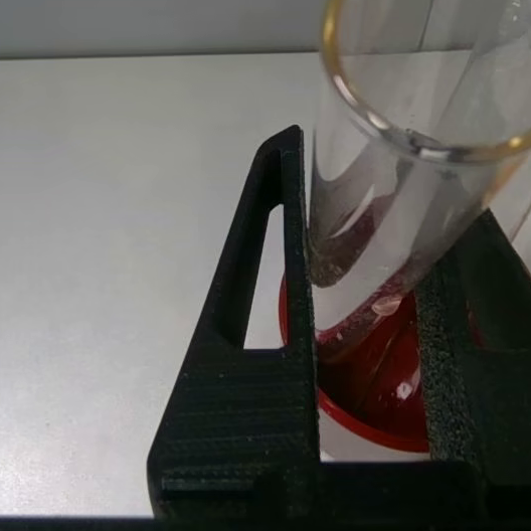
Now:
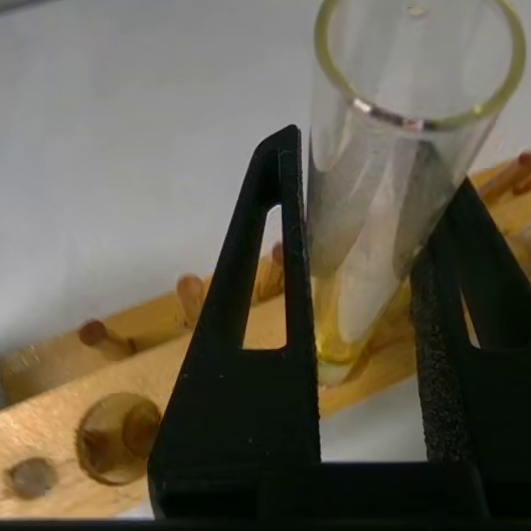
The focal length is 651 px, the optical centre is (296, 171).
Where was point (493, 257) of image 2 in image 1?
on the gripper
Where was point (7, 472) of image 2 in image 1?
out of view
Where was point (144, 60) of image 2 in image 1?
out of view
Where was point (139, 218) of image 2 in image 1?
out of view
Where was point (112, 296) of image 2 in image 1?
out of view
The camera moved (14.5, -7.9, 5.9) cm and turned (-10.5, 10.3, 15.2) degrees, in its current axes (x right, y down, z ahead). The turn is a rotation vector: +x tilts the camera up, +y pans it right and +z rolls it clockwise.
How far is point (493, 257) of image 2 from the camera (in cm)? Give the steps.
Match in image 1: it moves with the camera, so can't triangulate
Estimated depth ≈ 9.4 cm
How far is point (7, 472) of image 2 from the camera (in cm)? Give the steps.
Match in image 1: out of view, so can't triangulate
Estimated depth ≈ 15.8 cm
